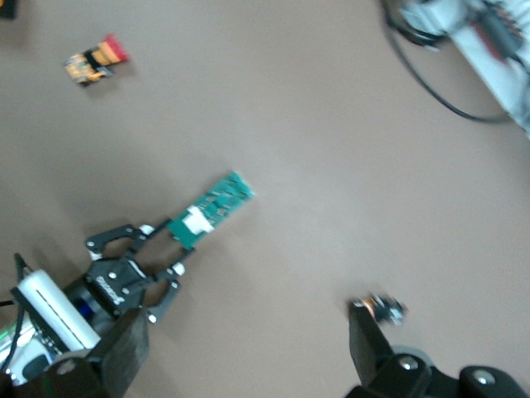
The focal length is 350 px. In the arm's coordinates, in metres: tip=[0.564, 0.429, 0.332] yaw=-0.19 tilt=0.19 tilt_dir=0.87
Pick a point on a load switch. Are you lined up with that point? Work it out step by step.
Load switch: pixel (210, 210)
Where the gripper would land: (239, 244)
Error right in the image ≈ -0.038 m
Error up in the image ≈ 0.050 m
Image right, in the arm's axes = (cos(yaw), sin(yaw)) = (cos(-0.19), sin(-0.19)) = (0.982, -0.189)
Image up, in the arm's axes = (-sin(yaw), cos(yaw)) = (0.189, 0.982)
Move = error right * image right + error up * image up = -0.038 * (0.982, -0.189) + 0.050 * (0.189, 0.982) = (-0.028, 0.056) m
Target = tip + move = (0.564, 0.429) + (-0.028, 0.056) = (0.536, 0.485) m
Distance to move = sqrt((-0.028)^2 + 0.056^2) = 0.063 m
Lined up (within 0.02 m)? 0.063 >= 0.02, so no
